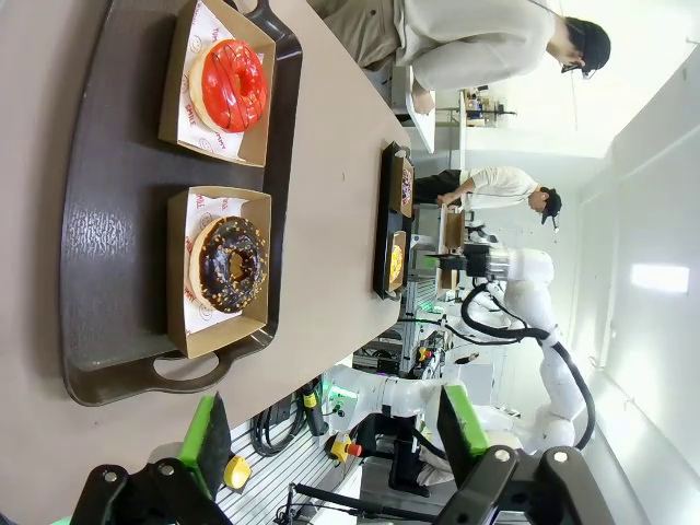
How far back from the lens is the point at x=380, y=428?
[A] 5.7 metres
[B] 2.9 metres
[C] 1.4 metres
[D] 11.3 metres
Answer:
B
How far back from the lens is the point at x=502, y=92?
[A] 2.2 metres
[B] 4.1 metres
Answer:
B
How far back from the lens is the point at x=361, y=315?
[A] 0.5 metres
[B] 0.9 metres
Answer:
B
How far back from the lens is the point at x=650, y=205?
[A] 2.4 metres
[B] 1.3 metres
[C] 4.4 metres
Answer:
A
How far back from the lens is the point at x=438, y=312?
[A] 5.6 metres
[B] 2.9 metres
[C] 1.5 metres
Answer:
B
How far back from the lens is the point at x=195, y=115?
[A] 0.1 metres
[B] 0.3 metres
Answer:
B
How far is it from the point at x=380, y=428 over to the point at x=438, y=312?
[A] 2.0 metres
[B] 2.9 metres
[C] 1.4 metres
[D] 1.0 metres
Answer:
D
